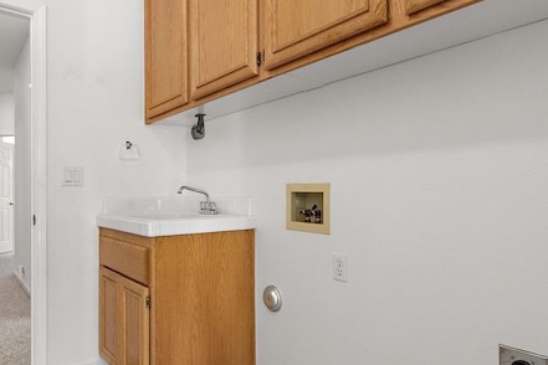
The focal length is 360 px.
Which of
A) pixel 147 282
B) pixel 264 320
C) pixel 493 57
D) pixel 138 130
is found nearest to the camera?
pixel 493 57

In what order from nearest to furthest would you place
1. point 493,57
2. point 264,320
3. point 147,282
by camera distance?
1. point 493,57
2. point 147,282
3. point 264,320

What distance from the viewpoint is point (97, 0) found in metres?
2.08

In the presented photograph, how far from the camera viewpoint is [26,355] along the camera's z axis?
6.68 feet

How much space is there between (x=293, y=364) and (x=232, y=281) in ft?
1.57

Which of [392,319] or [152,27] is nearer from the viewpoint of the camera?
[392,319]

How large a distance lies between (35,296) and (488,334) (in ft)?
6.62

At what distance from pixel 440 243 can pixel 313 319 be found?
65 cm

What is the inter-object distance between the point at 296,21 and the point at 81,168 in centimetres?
142

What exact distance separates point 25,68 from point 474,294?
4.20 metres

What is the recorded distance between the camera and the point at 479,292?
1.16 metres

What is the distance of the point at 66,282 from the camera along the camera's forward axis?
1858 mm

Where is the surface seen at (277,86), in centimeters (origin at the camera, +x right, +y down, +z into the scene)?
(1, -41, 159)

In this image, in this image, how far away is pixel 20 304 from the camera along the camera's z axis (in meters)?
3.02

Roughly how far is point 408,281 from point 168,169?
5.30 feet

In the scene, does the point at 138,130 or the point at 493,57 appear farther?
the point at 138,130

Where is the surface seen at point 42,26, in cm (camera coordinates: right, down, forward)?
(-125, -84, 185)

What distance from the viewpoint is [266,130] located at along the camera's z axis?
6.12 ft

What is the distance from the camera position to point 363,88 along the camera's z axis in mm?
1485

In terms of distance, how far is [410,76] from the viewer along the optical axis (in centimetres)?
136

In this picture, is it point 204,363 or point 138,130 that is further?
point 138,130

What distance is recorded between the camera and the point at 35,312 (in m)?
1.75

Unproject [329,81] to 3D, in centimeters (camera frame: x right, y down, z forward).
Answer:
(22, -41, 157)
